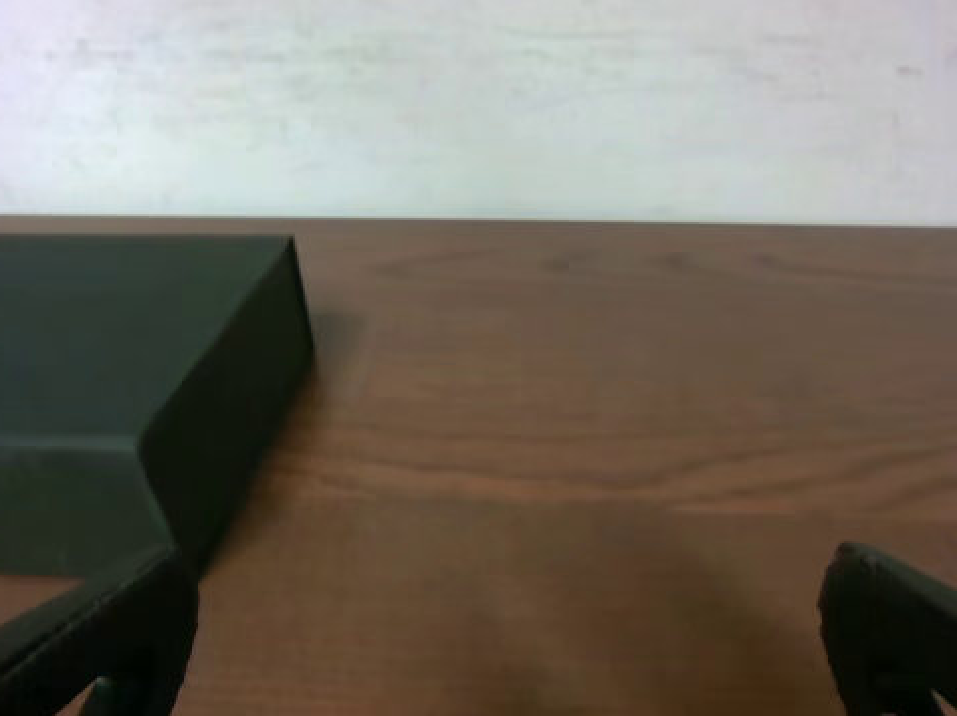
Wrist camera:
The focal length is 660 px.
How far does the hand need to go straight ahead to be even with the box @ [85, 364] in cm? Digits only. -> 17.2
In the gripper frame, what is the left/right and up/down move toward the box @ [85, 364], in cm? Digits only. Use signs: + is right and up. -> (-17.4, -4.5)
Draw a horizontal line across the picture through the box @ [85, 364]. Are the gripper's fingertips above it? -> no
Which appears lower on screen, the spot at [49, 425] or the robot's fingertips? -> the robot's fingertips
